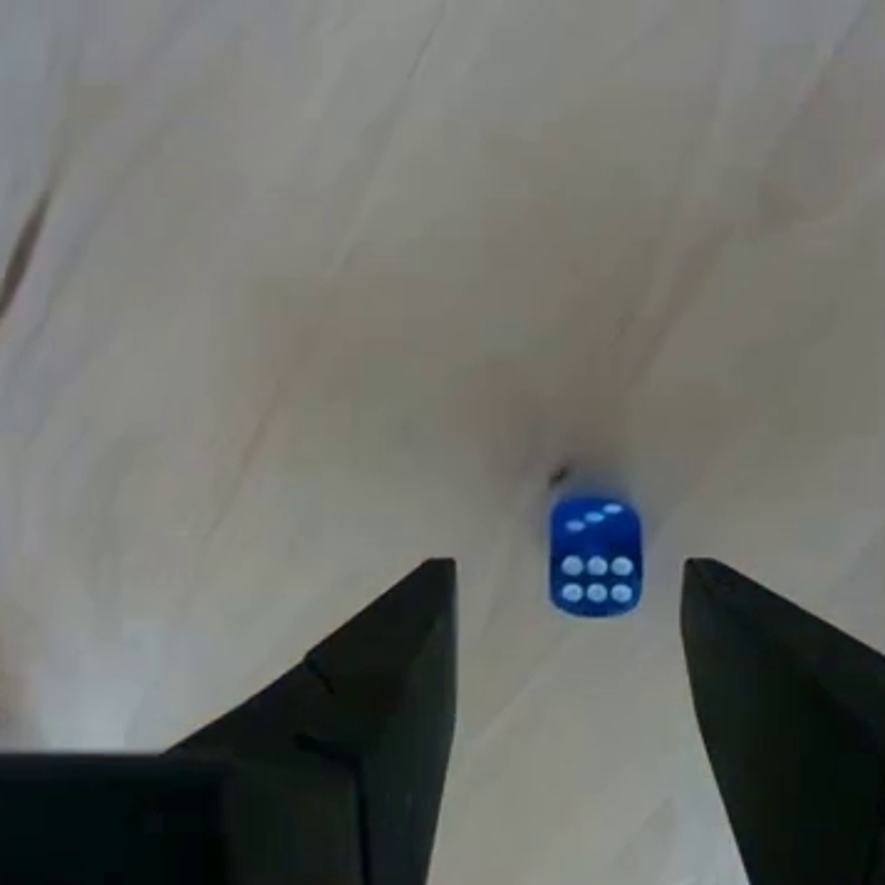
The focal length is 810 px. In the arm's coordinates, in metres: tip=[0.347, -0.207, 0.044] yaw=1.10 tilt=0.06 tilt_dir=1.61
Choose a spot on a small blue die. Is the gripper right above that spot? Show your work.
Small blue die: at (593, 541)
Going straight down, the gripper lands at: (550, 549)
Error right in the picture ≈ 0.007 m
Error up in the picture ≈ 0.002 m
Picture right, in the arm's axes = (cos(yaw), sin(yaw)) = (cos(1.10), sin(1.10)) = (0.454, 0.891)
Picture up, in the arm's axes = (-sin(yaw), cos(yaw)) = (-0.891, 0.454)
Move = error right × picture right + error up × picture up = 0.007 × (0.454, 0.891) + 0.002 × (-0.891, 0.454) = (0.001, 0.007) m
New position = tip + move = (0.347, -0.207) + (0.001, 0.007) = (0.348, -0.200) m
Distance to move = √(0.001² + 0.007²) = 0.007 m
Lined up (within 0.02 m)? 0.007 < 0.02, so yes
